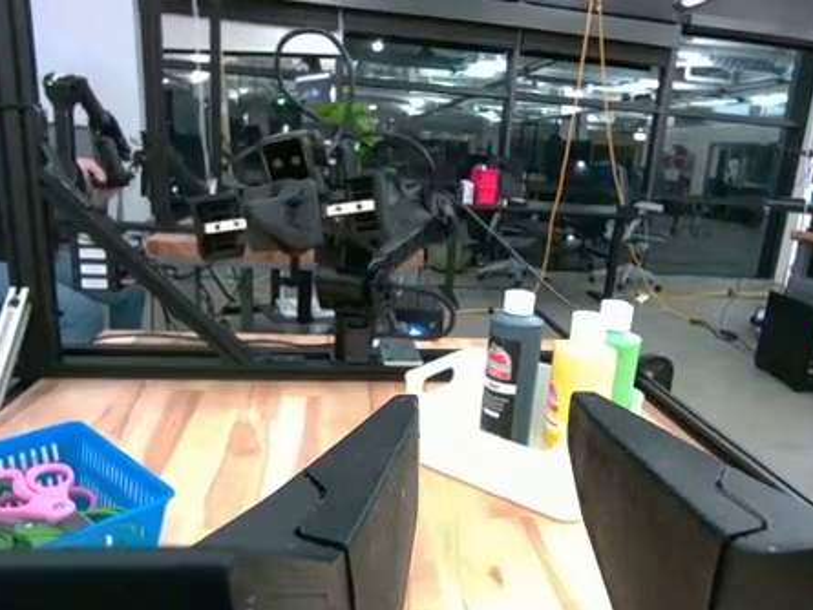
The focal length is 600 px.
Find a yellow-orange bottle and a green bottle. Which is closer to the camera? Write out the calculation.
Yellow-orange bottle: pixel (585, 357), depth ≈ 45.3 cm
Green bottle: pixel (629, 340), depth ≈ 51.1 cm
Depths: 45.3 < 51.1
Closer: yellow-orange bottle
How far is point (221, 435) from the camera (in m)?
0.58
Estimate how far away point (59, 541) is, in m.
0.35
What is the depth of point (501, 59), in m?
4.48
